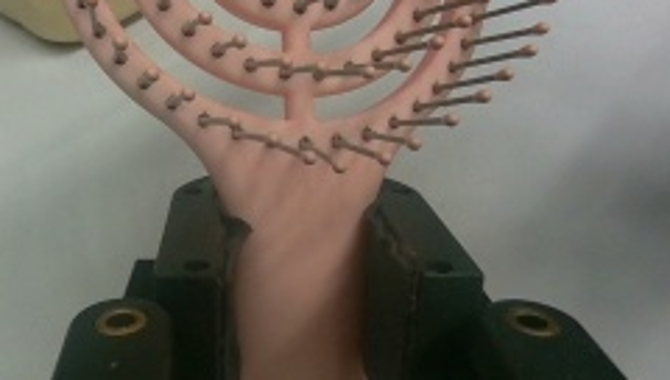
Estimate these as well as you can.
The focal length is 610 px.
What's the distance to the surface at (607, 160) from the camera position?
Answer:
About 28 centimeters
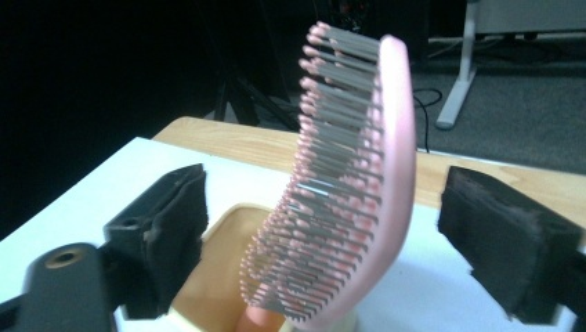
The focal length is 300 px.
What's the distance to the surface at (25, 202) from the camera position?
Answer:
About 94 centimeters
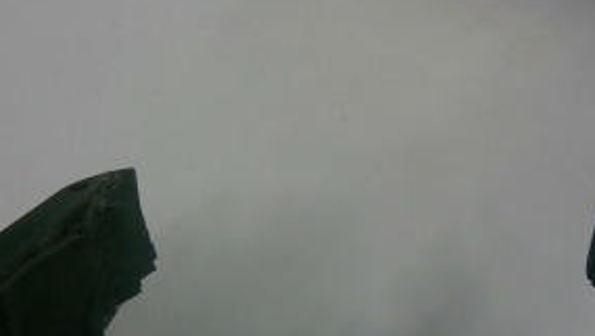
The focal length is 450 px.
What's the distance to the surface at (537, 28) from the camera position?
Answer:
About 26 centimeters
